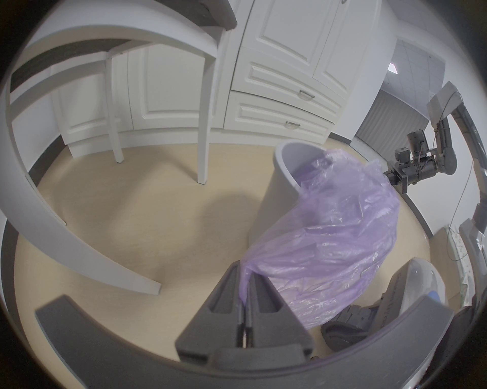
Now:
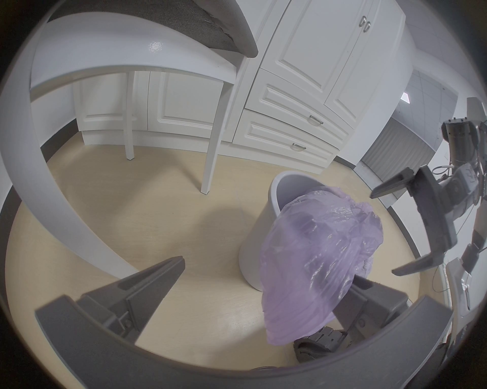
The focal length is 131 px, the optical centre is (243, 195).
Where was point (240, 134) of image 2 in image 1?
[230, 118]
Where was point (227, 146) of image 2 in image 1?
[219, 133]
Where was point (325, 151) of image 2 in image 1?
[320, 126]
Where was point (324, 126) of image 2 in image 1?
[315, 100]
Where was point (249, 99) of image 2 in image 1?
[235, 80]
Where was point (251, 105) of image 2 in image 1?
[237, 86]
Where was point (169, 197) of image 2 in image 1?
[165, 193]
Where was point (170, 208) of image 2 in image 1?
[167, 204]
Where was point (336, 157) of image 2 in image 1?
[331, 133]
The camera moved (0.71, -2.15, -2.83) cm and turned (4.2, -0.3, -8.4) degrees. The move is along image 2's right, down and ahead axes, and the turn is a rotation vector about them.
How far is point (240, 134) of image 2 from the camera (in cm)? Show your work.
Same point in image 1: (230, 118)
Lens distortion: too large to triangulate
Depth ≈ 60.3 cm
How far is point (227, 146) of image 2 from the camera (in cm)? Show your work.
Same point in image 1: (219, 133)
Lens distortion: small
Without the rotation = (219, 133) rotated by (-4.2, 0.3, 8.4) degrees = (229, 142)
Parallax in y = 142 - 146 = -4 px, too small to triangulate
Depth ≈ 64.9 cm
